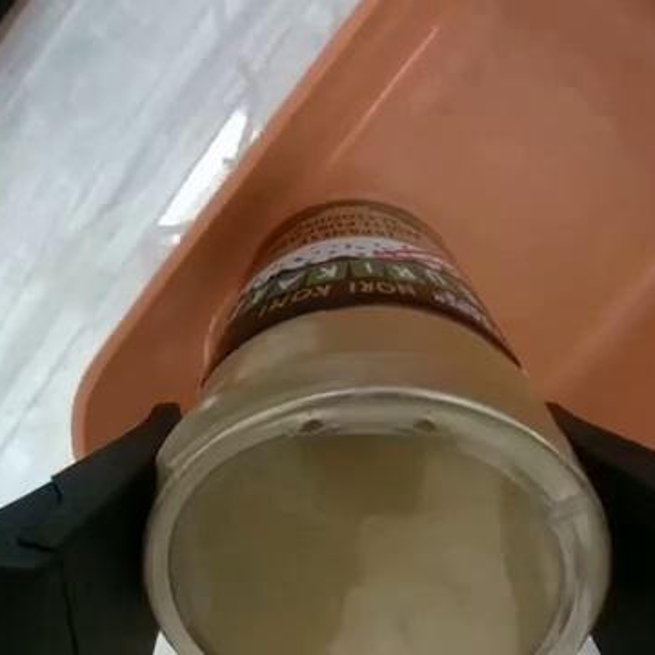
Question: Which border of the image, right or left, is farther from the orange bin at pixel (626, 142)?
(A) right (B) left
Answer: B

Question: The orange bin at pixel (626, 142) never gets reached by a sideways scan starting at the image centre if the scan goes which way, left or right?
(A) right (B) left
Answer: B

